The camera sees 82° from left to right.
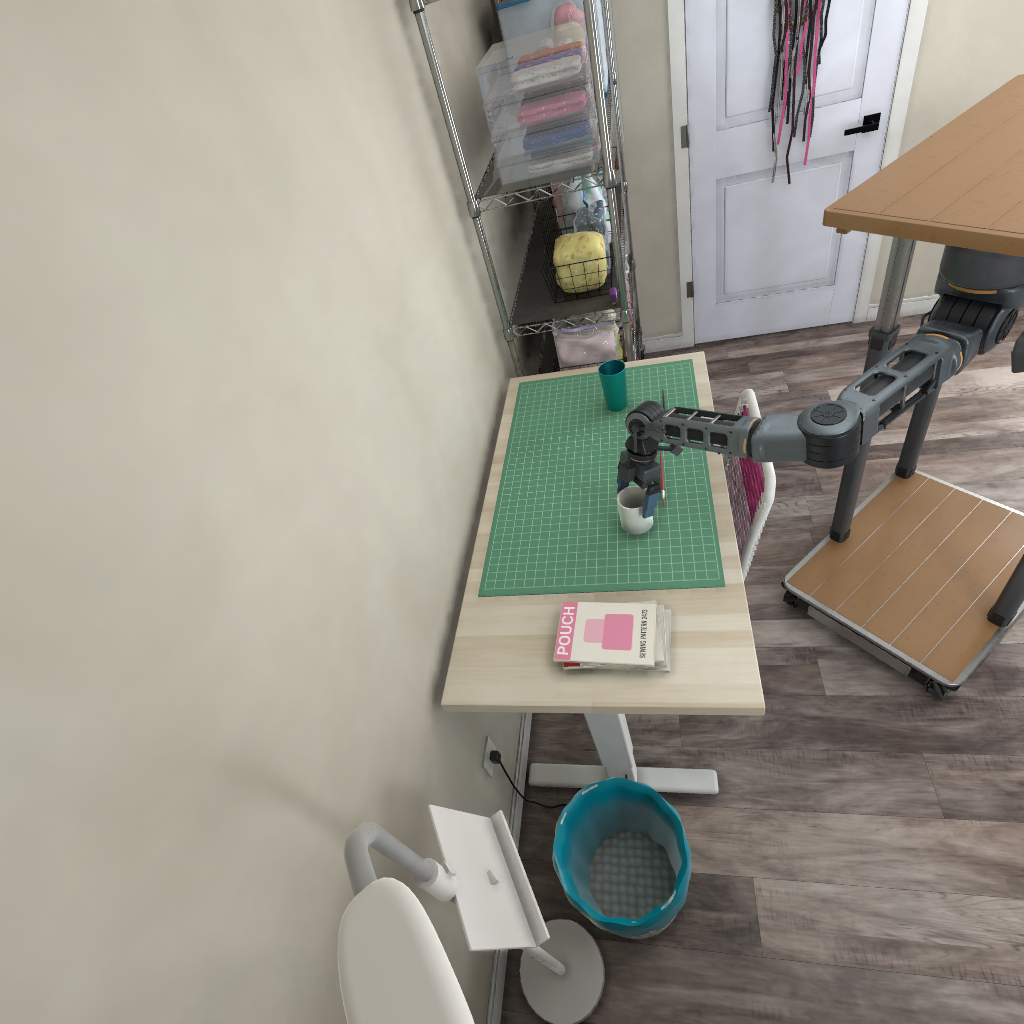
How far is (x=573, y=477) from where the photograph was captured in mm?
1663

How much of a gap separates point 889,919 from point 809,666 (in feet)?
2.325

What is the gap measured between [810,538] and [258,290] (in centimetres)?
217.4

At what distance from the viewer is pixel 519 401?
6.494ft

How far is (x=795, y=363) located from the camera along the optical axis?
306.4cm

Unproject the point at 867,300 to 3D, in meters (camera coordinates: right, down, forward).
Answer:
(1.854, -1.103, 3.073)

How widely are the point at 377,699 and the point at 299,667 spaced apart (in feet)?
0.824

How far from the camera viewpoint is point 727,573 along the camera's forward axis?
1331 mm

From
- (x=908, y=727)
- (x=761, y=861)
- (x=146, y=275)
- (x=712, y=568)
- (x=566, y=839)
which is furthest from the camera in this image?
(x=908, y=727)

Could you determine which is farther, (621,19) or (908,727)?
(621,19)

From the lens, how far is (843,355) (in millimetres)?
3015

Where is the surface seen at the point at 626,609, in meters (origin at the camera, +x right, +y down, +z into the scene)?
(0.251, 0.214, 1.294)

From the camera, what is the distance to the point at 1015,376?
2.634 meters

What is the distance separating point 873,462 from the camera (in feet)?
8.204

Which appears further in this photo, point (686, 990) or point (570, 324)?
point (570, 324)

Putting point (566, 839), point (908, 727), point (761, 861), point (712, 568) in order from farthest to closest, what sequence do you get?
point (908, 727)
point (761, 861)
point (566, 839)
point (712, 568)

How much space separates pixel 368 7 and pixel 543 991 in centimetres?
239.9

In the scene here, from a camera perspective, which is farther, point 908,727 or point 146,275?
point 908,727

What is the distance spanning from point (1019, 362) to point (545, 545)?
0.986 meters

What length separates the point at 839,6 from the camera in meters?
2.267

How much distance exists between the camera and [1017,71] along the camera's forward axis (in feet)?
7.692

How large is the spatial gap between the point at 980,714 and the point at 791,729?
53.3 centimetres

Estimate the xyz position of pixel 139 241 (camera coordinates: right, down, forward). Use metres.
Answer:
(-0.415, -0.301, 0.656)
